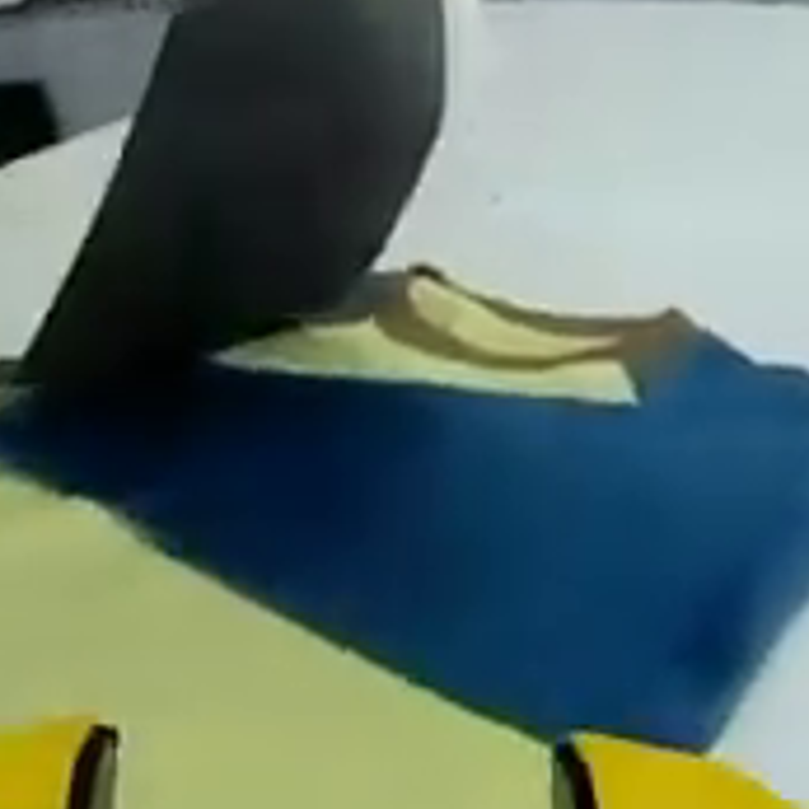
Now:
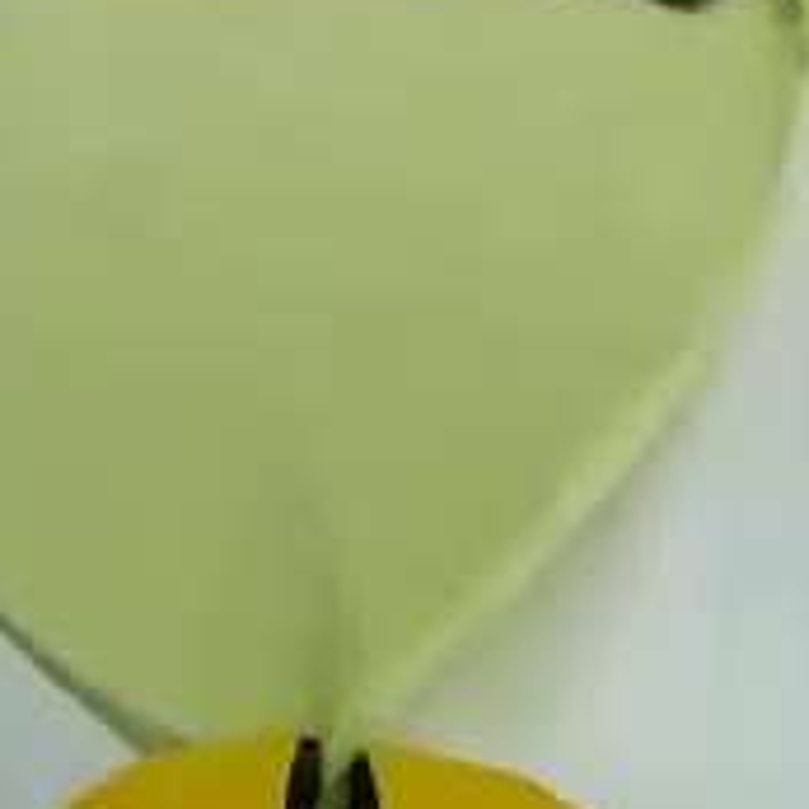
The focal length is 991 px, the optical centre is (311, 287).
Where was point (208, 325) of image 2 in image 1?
out of view
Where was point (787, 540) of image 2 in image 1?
out of view
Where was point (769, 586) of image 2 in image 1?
out of view
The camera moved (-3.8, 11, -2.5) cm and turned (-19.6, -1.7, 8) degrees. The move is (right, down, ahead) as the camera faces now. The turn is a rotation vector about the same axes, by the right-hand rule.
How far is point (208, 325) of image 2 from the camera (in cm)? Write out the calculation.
Match in image 1: out of view, so can't triangulate
Depth ≈ 21.8 cm
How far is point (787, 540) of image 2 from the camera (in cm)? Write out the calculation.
Match in image 1: out of view, so can't triangulate
Depth ≈ 14.1 cm
